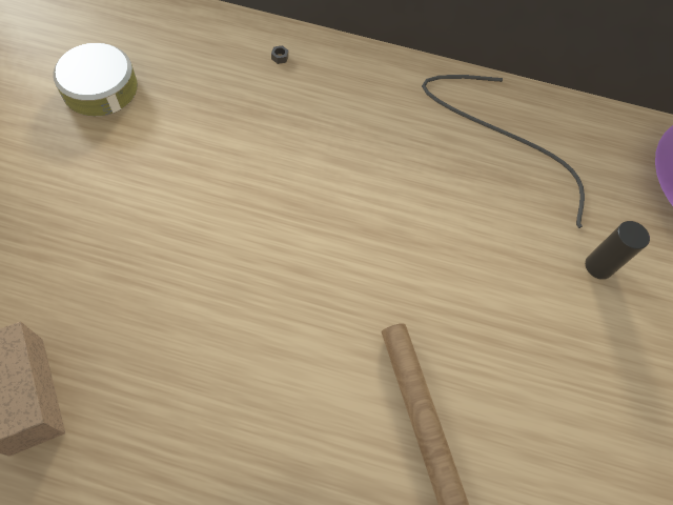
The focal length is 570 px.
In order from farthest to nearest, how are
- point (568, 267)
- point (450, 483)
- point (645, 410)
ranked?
point (568, 267) → point (645, 410) → point (450, 483)

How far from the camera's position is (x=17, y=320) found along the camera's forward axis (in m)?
0.541

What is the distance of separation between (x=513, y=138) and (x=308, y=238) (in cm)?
27.7

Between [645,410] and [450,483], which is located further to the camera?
[645,410]

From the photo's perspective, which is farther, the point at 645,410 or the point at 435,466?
the point at 645,410

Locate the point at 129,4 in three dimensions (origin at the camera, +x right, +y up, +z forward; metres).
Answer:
(-0.265, 0.318, 0.737)

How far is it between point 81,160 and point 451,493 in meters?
0.502

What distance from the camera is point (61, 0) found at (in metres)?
0.732

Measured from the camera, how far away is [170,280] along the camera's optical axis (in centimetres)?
56.9

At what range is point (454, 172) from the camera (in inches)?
25.68

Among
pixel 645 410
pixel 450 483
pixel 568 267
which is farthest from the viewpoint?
pixel 568 267

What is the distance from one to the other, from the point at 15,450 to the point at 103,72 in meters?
0.399

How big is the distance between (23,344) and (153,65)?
1.222ft

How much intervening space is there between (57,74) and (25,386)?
353 mm

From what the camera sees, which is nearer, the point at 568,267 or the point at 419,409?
the point at 419,409

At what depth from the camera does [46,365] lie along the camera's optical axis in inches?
20.29

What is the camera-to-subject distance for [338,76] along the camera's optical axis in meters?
0.706

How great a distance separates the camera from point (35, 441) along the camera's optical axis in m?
0.482

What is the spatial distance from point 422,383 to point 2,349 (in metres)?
0.358

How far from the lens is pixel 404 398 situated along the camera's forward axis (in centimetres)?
51.6

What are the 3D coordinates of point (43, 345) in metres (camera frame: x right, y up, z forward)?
(-0.269, -0.086, 0.528)

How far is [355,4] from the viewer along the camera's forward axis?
0.854m

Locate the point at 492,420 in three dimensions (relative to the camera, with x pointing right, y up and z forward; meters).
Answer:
(0.144, -0.154, 0.528)
